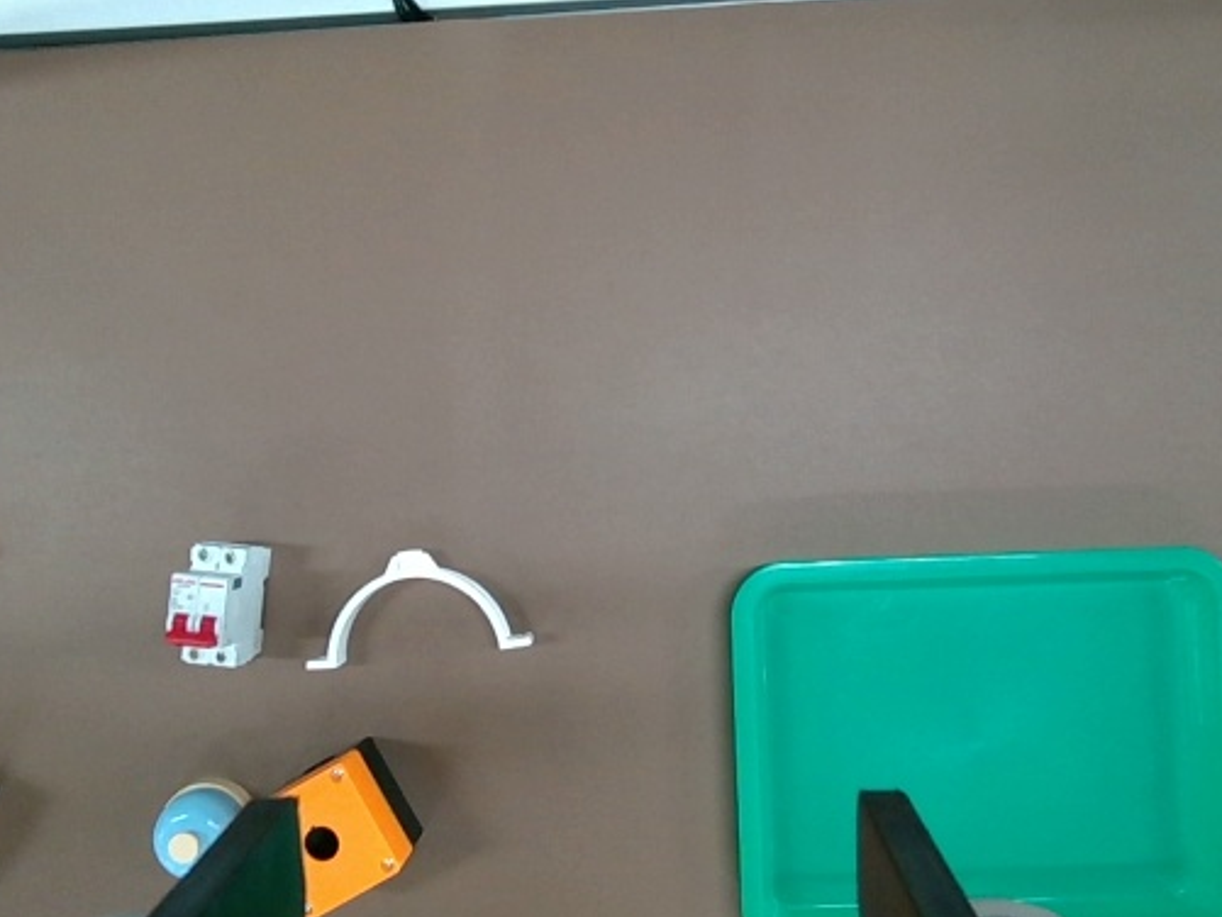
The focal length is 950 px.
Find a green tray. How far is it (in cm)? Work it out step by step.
Location: (1052, 696)
Edge pixels: (984, 557), (996, 896)
Apparent span = sqrt((996 - 984)^2 + (896 - 557)^2) = 339 px
Physical span: about 23.3 cm
Depth = focal length * physical span / apparent span = 950 * 23.3 / 339 = 65.3 cm
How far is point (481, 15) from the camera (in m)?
0.657
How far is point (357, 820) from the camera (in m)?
0.584
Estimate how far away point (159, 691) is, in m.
0.652
